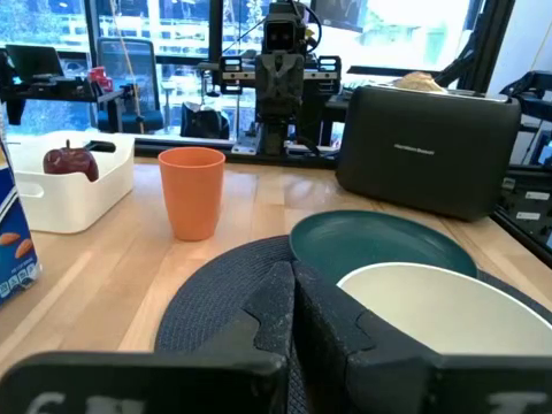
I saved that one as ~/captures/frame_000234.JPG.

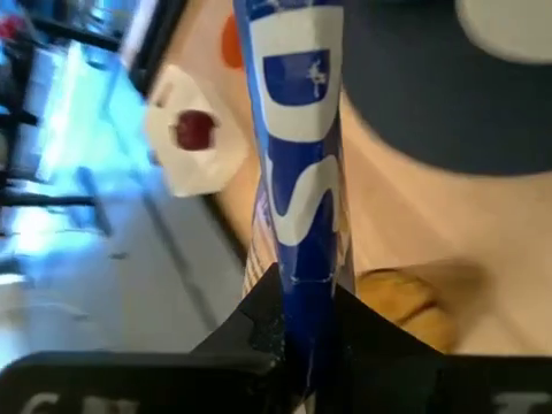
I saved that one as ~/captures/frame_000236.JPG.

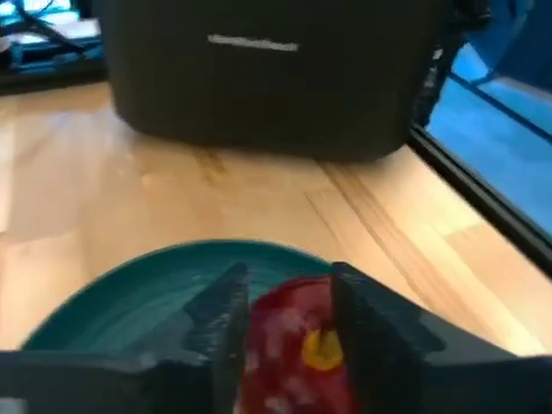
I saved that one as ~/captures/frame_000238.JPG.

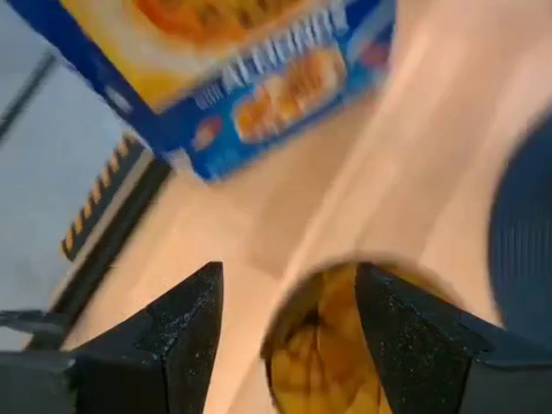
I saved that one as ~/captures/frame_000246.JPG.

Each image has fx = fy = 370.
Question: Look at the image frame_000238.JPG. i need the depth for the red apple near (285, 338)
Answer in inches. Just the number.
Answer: 4.6

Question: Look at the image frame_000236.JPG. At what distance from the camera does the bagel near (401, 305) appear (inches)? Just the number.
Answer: 12.2

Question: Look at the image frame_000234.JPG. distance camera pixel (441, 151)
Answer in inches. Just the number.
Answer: 21.6

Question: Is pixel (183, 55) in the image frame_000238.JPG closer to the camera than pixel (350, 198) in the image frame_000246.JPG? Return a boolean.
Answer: True

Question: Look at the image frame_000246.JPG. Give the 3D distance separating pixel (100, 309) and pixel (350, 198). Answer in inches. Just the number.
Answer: 10.1

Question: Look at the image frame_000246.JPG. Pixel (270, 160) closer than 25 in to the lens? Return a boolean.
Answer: True

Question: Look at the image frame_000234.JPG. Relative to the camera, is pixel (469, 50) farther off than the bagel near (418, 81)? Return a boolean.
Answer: True

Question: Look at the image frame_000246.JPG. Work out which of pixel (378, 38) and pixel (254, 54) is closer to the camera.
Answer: pixel (254, 54)

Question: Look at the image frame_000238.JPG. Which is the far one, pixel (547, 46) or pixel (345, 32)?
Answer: pixel (547, 46)

